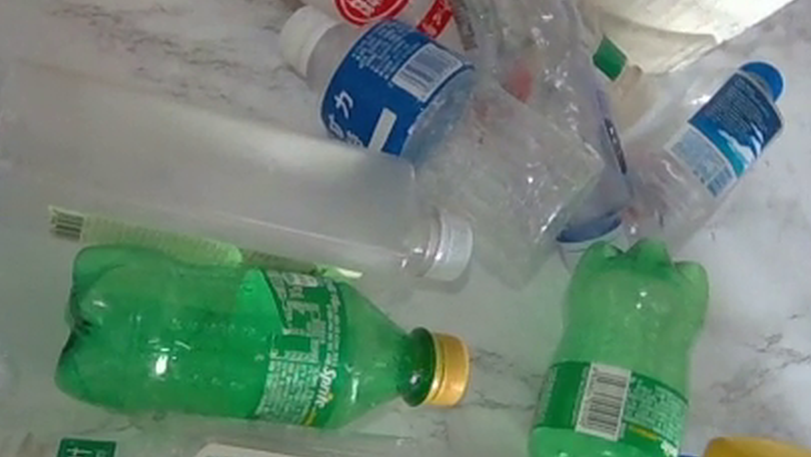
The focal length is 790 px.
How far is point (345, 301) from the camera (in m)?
0.298
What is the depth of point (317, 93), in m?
0.378
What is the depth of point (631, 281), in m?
0.358
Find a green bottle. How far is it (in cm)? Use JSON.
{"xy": [171, 333], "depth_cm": 27.4}
